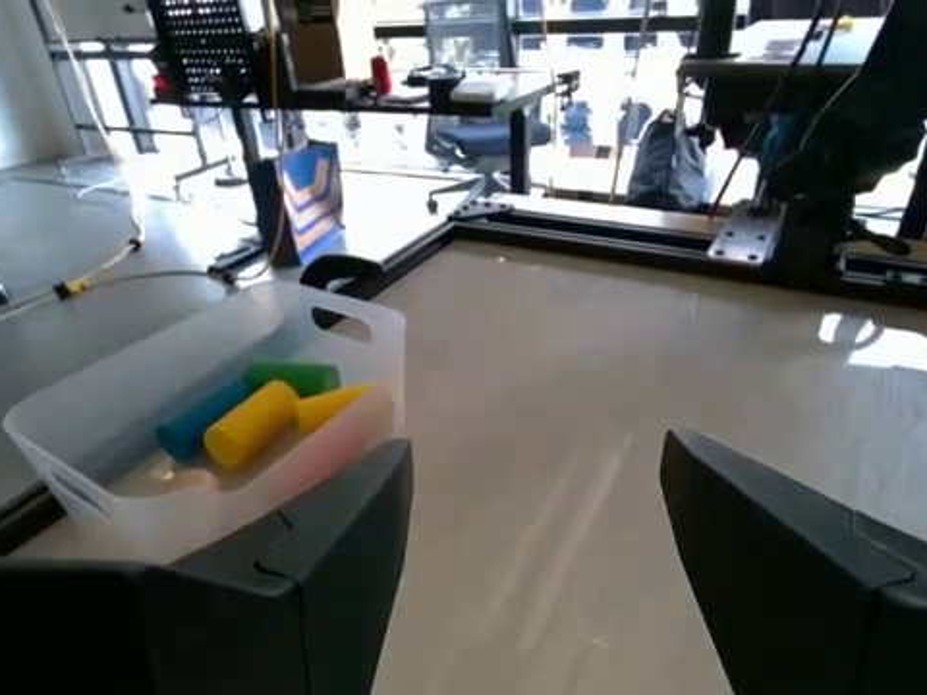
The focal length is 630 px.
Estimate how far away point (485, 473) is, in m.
0.386
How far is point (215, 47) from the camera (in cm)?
225.1
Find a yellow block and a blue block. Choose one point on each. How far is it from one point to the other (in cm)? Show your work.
Yellow block: at (257, 421), depth ~ 38.5 cm
Blue block: at (180, 435), depth ~ 39.0 cm
Difference across the image ~ 5.1 cm
Depth difference = 39.0 - 38.5 = 0.5 cm
Total distance = sqrt(difference across the image**2 + depth difference**2) = sqrt(5.1**2 + 0.5**2) = 5.1 cm
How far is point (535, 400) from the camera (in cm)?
44.9
